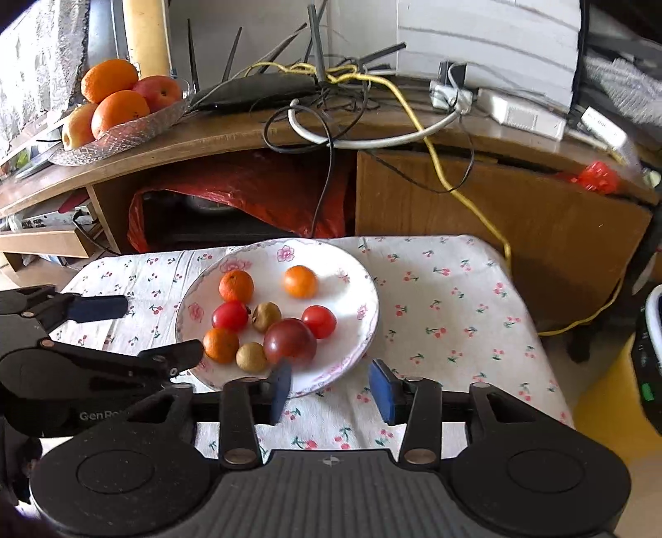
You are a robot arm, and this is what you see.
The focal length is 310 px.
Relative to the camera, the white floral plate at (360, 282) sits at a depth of 282 millimetres.
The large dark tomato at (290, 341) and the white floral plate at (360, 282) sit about 93 millimetres from each other.
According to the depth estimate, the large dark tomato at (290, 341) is 224 millimetres from the camera.
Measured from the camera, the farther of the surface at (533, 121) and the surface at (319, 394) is the surface at (533, 121).
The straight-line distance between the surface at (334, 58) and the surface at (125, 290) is 575 millimetres.
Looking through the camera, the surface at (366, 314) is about 257 millimetres away.
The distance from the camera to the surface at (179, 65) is 407 millimetres.
